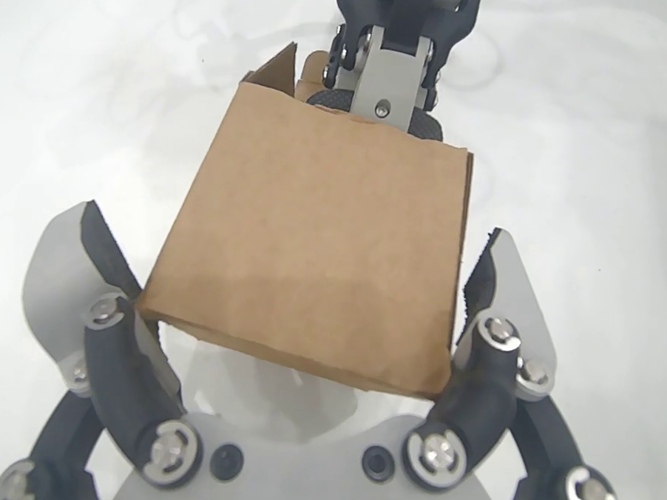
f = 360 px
Edge to edge, the carton at pixel (327, 201) spans 8 centimeters.
Comparing the carton at pixel (327, 201) and the white table at pixel (4, 127), the smaller distance from the camera belongs to the carton.
Measured in 3D, the distance from the carton at pixel (327, 201) to the white table at pixel (4, 127) is 21 centimeters.
